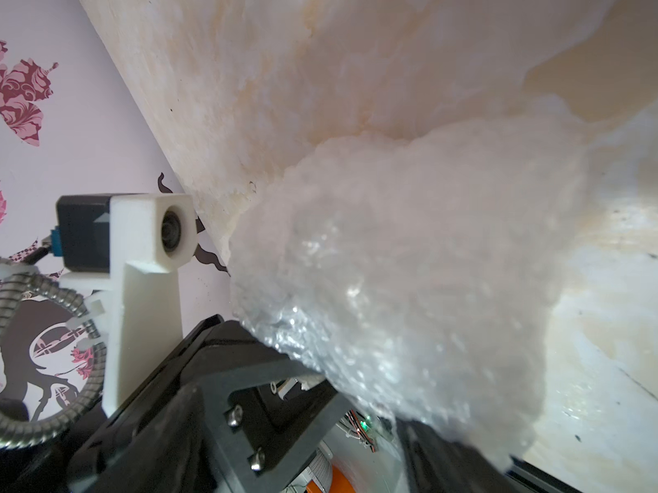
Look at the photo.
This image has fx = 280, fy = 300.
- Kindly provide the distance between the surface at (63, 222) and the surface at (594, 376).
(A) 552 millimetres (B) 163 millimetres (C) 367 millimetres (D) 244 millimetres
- (D)
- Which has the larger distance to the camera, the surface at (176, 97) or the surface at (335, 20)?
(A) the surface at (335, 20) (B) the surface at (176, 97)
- (B)
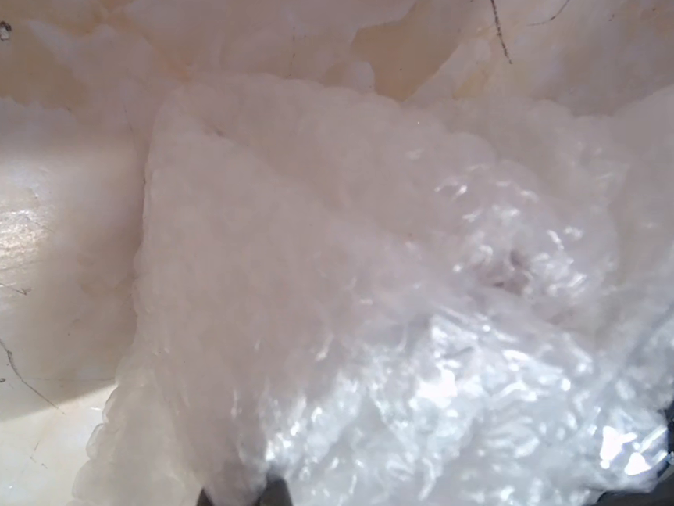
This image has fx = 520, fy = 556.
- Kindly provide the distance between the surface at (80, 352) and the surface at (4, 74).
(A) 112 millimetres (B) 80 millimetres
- (B)
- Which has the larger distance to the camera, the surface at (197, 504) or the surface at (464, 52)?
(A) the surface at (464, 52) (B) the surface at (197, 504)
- (A)
